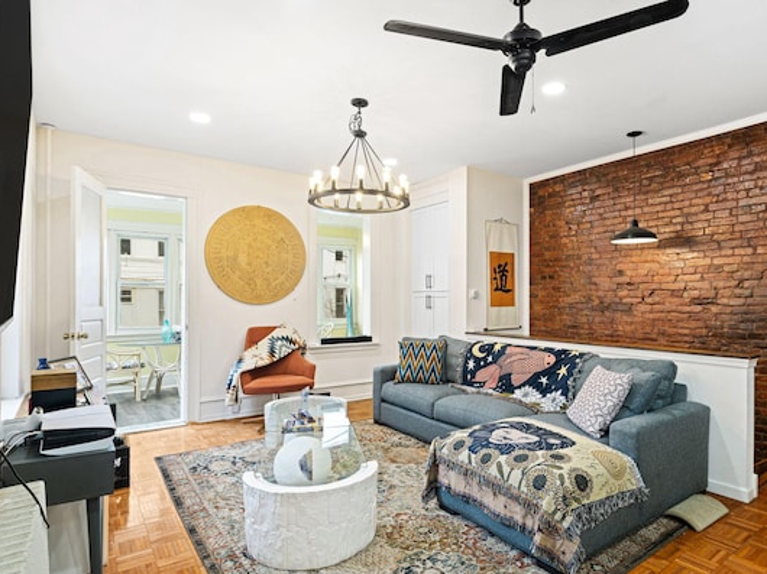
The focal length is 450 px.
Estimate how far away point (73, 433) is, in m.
1.659
